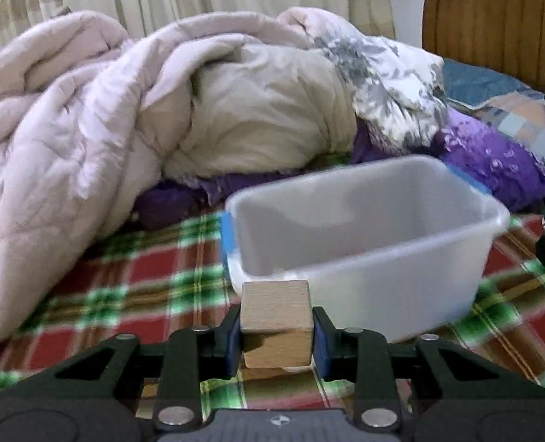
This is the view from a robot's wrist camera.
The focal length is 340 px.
### How far back from the lens is the surface at (336, 357)?
95 mm

### Given the surface at (474, 133) and the surface at (527, 316), return the one farther from the camera.
The surface at (474, 133)

### Tell me by how much the surface at (458, 6) is farther from the camera than the surface at (503, 349).
887 mm

### Give the depth of the surface at (354, 353) relative to the camera.
96 mm

